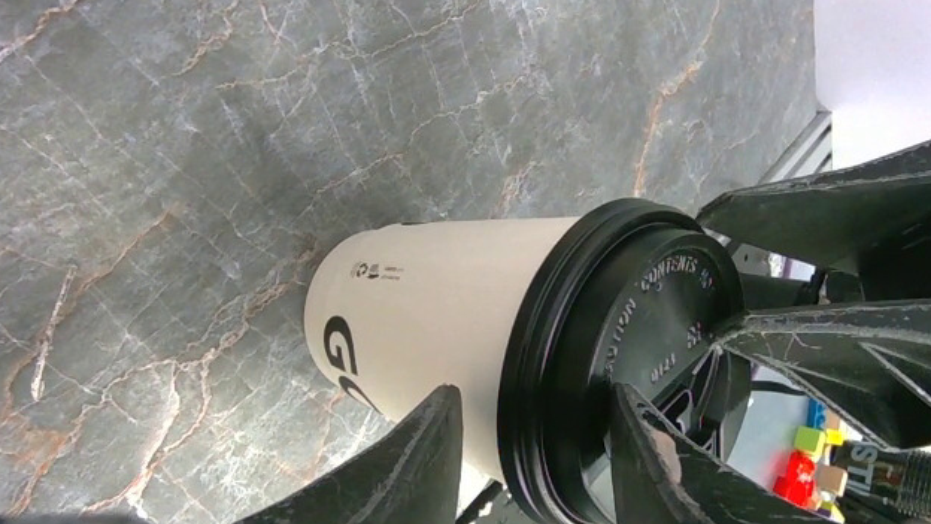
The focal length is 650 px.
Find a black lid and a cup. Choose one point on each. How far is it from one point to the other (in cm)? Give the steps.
Black lid: at (634, 288), depth ≈ 14.5 cm
Cup: at (519, 309), depth ≈ 14.1 cm
Offset across the image ≈ 2.6 cm
Depth offset = 14.5 − 14.1 = 0.4 cm
Distance = √(offset across the image² + depth offset²) = √(2.6² + 0.4²) = 2.6 cm
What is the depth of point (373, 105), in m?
0.224
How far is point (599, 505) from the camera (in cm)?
14.8
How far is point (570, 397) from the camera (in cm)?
13.8
